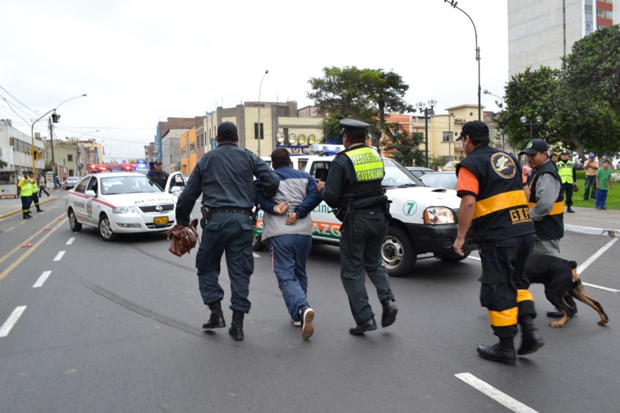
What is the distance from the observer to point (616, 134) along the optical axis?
39688 millimetres

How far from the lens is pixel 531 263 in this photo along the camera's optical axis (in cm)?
511

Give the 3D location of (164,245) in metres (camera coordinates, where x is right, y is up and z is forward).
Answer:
(-3.14, -0.85, 11.48)

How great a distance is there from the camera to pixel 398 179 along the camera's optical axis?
8.23 metres

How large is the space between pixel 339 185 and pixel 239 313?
1.49m

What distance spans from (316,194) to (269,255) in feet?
15.6

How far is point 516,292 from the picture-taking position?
420 cm

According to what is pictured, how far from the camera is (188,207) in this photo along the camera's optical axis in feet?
16.6

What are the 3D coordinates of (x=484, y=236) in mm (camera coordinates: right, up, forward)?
(1365, -238, 4172)

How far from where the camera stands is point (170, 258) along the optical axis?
9.68 m

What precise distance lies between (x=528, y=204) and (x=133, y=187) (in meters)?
10.2

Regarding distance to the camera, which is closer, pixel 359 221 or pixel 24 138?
pixel 359 221

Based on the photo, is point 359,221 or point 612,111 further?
point 612,111

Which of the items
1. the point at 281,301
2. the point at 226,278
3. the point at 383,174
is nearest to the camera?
the point at 383,174

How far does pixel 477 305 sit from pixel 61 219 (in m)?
17.0

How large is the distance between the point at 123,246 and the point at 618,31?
1137 inches

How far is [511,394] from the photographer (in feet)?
11.8

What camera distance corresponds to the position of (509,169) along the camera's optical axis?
4.15 m

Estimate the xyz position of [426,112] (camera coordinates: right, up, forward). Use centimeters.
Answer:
(576, 466, 2628)

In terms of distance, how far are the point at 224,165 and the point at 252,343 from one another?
1.63 metres

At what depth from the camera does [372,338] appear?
4.86 metres

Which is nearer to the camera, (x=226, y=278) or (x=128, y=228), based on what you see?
(x=226, y=278)

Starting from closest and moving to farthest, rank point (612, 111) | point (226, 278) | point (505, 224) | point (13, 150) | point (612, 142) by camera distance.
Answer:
point (505, 224), point (226, 278), point (612, 111), point (612, 142), point (13, 150)
